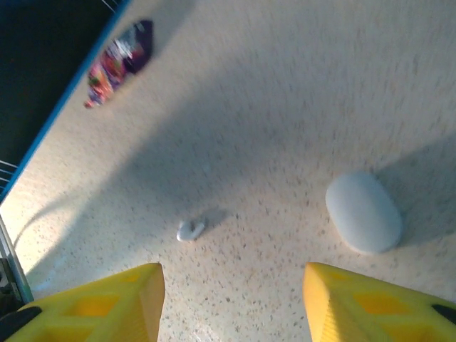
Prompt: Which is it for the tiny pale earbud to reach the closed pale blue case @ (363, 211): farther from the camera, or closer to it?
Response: closer

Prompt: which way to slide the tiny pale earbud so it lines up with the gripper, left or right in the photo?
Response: right

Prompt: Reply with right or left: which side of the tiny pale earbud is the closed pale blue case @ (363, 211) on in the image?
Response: right

